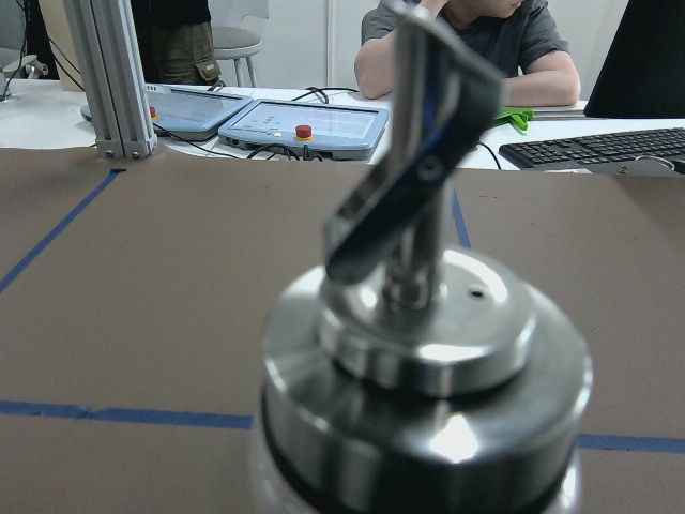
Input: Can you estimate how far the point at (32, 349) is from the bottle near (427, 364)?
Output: A string stretched from the bottle near (427, 364) to the point at (32, 349) would measure 12.7 inches.
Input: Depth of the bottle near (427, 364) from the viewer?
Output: The camera is separated from the bottle near (427, 364) by 5.7 inches.
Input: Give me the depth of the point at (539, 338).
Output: From the lens, the point at (539, 338) is about 6.7 inches away.
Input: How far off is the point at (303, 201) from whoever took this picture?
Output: The range from the camera to the point at (303, 201) is 21.5 inches.
